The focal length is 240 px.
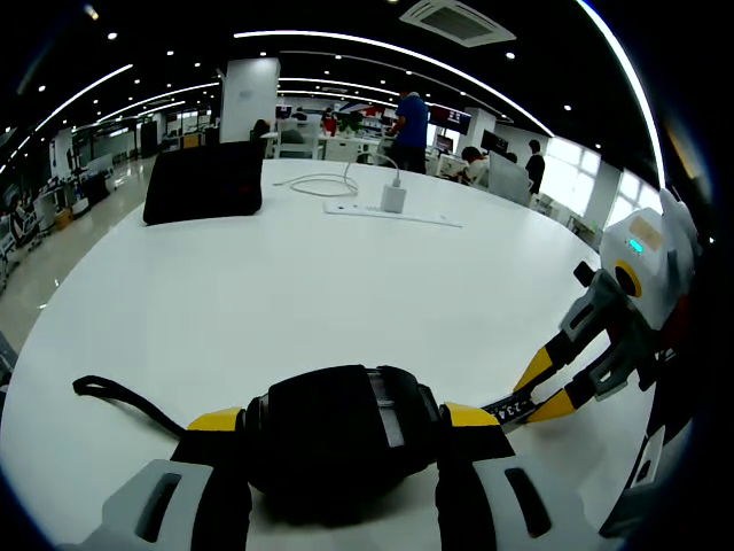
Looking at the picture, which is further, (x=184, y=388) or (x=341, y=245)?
(x=341, y=245)

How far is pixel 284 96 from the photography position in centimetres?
460.7

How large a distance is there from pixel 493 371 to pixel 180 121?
22.263ft

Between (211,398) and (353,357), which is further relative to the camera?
(353,357)

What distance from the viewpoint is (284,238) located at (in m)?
0.324

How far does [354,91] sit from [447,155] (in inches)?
143.74

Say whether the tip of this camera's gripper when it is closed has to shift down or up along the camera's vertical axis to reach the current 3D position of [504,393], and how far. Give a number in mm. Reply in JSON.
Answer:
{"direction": "down", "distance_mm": 30}

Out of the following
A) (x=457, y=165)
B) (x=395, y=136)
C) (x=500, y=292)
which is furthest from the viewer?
(x=457, y=165)

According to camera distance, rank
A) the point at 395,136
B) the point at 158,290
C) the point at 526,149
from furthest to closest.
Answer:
1. the point at 526,149
2. the point at 395,136
3. the point at 158,290

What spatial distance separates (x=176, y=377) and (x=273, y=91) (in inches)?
226.52

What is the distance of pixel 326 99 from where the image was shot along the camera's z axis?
191.53 inches

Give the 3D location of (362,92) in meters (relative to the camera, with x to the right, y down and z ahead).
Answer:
(0.264, -5.111, 4.701)

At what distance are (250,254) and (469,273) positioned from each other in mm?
300

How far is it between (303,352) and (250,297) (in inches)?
3.27

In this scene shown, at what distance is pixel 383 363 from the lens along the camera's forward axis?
0.616 ft

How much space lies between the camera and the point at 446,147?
3156 mm

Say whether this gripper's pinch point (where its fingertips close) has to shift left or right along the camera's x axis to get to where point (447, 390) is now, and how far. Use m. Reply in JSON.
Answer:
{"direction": "right", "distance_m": 0.072}

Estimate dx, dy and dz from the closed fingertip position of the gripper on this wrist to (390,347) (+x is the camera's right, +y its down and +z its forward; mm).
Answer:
(28, -12, 86)

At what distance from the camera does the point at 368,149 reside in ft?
9.989

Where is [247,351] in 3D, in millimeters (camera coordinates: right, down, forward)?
(-83, 47, 175)

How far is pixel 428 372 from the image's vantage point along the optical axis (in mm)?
186

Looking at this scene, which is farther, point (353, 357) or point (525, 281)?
point (525, 281)

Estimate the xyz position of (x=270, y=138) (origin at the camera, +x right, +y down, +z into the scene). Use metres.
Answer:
(-1.119, -2.085, 2.699)

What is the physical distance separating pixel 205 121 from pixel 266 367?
6.346 meters

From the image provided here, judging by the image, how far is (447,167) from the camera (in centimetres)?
311.9

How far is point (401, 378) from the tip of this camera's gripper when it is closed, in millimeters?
45

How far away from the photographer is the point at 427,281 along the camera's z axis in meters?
0.290
